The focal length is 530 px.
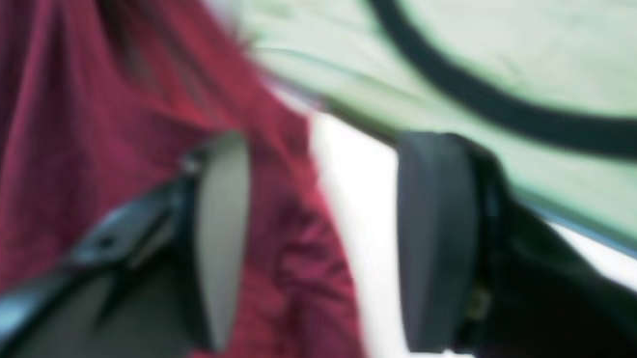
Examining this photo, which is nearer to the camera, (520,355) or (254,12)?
(520,355)

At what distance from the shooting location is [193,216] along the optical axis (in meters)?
0.09

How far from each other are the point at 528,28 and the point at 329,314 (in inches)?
13.88

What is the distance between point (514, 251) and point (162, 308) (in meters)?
0.06

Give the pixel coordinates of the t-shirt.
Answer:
(104, 96)

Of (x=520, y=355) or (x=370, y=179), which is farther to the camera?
(x=370, y=179)

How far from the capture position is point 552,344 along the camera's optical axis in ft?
0.24

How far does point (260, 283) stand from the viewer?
27.7cm

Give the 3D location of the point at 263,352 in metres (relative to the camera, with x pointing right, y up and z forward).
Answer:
(-0.027, -0.084, 0.250)

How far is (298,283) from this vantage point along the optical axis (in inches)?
11.04

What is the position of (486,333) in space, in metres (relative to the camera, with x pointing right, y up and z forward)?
(0.029, -0.027, 0.090)

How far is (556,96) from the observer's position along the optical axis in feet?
1.33

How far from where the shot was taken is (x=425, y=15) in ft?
1.65

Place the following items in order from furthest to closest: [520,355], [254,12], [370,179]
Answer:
[254,12], [370,179], [520,355]

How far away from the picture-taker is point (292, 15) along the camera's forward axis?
1.657 ft

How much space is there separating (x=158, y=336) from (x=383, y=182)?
264 millimetres

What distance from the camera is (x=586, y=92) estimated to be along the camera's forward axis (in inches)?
16.06

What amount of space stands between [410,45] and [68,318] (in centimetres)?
43.2
